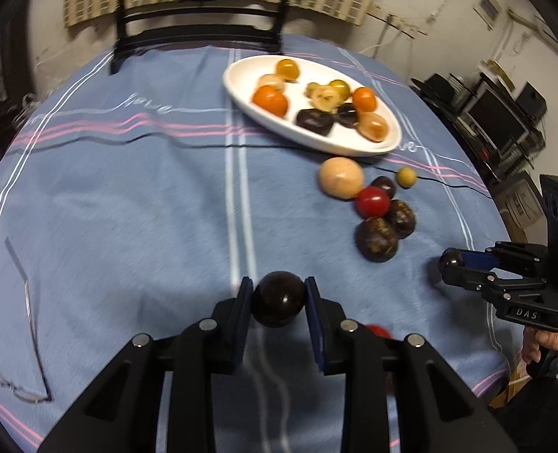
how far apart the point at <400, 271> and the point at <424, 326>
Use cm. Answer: Approximately 6.0 centimeters.
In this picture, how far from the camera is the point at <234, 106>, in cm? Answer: 25.4 centimeters or so.
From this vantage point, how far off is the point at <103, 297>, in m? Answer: The depth is 0.117 meters.
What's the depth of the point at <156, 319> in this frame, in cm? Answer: Estimated at 12.3 centimeters.
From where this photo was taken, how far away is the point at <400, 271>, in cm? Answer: Roughly 18.7 centimeters from the viewpoint.
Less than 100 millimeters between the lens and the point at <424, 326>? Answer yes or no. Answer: no
